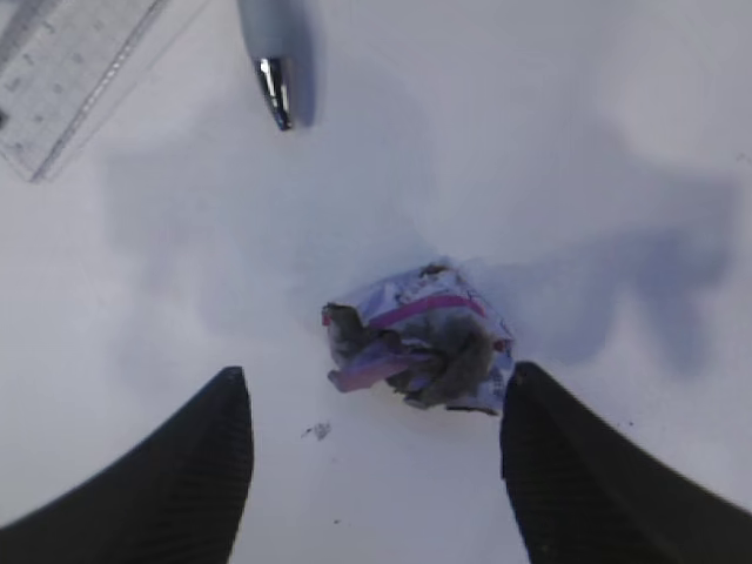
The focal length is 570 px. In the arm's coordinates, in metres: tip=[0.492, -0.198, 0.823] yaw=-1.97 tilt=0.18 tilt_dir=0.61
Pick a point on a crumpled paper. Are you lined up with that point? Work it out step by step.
Crumpled paper: pixel (417, 341)
Where the gripper would land: (378, 355)
Offset right in the picture ~ 0.008 m
Offset up in the picture ~ 0.006 m
Picture right, in the arm's axes = (cos(yaw), sin(yaw)) = (cos(-1.97), sin(-1.97)) = (-0.389, -0.921)
Picture up, in the arm's axes = (-sin(yaw), cos(yaw)) = (0.921, -0.389)
Move = offset right * picture right + offset up * picture up = 0.008 * (-0.389, -0.921) + 0.006 * (0.921, -0.389) = (0.002, -0.010) m
Goal = tip + move = (0.492, -0.198) + (0.002, -0.010) = (0.494, -0.208) m
Distance to move = sqrt(0.002**2 + (-0.010)**2) = 0.010 m
Lined up (within 0.02 m)? 0.010 < 0.02, so yes
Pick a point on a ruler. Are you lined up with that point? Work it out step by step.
Ruler: pixel (73, 73)
Where the gripper would land: (378, 355)
Offset right in the picture ~ -0.080 m
Offset up in the picture ~ 0.061 m
Picture right, in the arm's axes = (cos(yaw), sin(yaw)) = (cos(-1.97), sin(-1.97)) = (-0.389, -0.921)
Picture up, in the arm's axes = (-sin(yaw), cos(yaw)) = (0.921, -0.389)
Move = offset right * picture right + offset up * picture up = -0.080 * (-0.389, -0.921) + 0.061 * (0.921, -0.389) = (0.087, 0.050) m
Goal = tip + move = (0.492, -0.198) + (0.087, 0.050) = (0.579, -0.148) m
Distance to move = sqrt(0.087**2 + 0.050**2) = 0.100 m
Lined up (within 0.02 m)? 0.100 >= 0.02, so no
